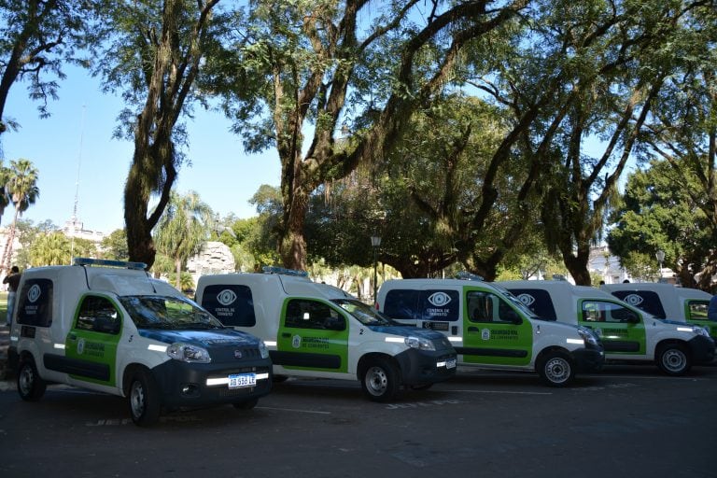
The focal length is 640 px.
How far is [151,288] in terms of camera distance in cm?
964

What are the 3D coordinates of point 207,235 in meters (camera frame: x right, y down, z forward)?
(-11.92, -0.26, 50.75)

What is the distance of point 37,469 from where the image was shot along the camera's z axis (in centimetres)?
607

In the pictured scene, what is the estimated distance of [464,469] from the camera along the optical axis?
611cm

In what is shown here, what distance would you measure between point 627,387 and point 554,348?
1501 millimetres

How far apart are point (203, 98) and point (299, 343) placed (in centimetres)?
1072

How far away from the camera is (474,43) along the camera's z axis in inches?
662

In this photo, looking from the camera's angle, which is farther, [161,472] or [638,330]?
[638,330]

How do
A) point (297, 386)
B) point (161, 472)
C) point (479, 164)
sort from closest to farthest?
point (161, 472) < point (297, 386) < point (479, 164)

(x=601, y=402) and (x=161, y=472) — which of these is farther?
(x=601, y=402)

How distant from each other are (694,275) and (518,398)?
124 feet

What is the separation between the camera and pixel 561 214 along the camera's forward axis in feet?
69.0

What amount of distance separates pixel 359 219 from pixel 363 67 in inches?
632

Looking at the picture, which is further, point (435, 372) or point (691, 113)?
point (691, 113)

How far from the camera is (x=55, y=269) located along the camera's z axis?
10031 millimetres

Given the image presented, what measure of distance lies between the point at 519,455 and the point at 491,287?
6.20 m

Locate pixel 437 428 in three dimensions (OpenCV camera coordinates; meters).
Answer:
(0.99, 2.40, 8.09)

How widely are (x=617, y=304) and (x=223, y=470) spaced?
416 inches

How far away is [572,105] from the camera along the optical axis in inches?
749

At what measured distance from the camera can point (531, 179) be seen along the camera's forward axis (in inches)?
788

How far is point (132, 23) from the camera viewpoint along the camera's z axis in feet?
54.1

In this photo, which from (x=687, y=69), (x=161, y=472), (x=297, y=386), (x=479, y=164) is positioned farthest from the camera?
(x=479, y=164)

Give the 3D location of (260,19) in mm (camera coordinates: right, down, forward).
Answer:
(-2244, -5058, 14766)
